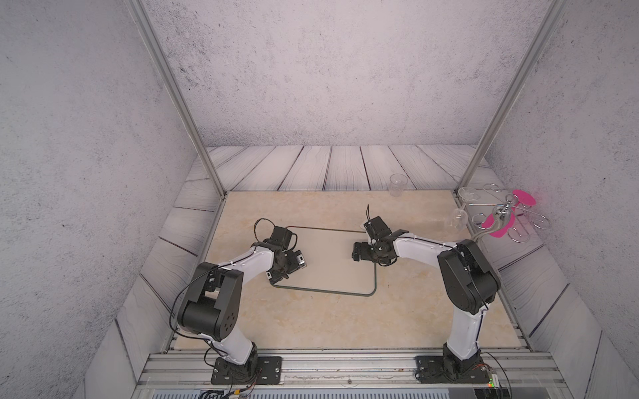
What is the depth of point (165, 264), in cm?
84.5
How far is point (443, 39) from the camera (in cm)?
79.2
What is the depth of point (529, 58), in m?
0.809
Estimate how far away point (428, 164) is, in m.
1.155
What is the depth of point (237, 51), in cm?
81.4
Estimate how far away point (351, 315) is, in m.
0.858
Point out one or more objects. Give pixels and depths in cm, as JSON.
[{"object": "metal base rail", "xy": [510, 367], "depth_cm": 75.7}, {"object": "clear plastic measuring cup", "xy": [398, 181], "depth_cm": 122.1}]
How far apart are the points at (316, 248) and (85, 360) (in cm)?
71.0
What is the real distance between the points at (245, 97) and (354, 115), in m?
0.415
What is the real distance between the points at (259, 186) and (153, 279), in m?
0.610
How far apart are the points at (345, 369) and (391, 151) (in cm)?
84.9
